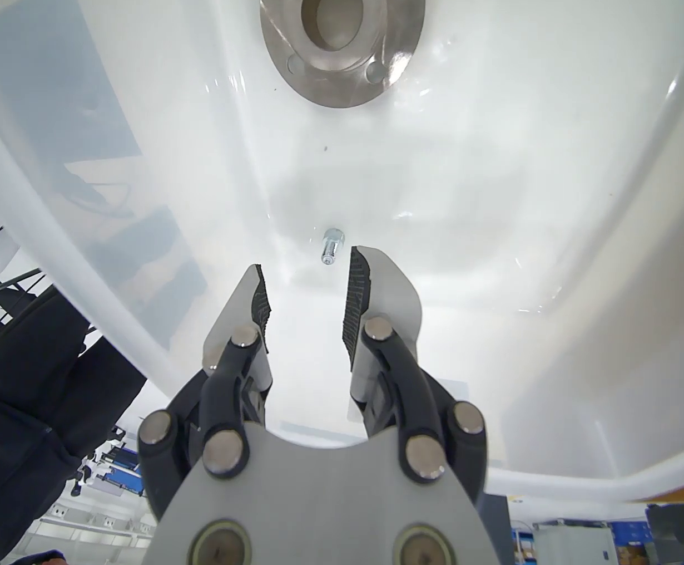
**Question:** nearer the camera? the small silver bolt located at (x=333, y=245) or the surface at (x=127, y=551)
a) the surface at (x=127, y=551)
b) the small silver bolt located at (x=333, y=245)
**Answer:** b

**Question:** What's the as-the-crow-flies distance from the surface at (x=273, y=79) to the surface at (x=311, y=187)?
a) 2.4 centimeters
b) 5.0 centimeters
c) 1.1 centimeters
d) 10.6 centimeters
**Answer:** b

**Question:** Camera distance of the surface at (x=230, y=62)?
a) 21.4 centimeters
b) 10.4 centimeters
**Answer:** b

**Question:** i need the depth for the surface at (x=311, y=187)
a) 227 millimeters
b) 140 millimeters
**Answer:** b

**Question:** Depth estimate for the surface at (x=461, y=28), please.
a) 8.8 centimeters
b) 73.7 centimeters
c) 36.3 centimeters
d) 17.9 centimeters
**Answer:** a

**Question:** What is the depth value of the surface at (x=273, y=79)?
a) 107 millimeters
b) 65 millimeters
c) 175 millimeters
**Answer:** a

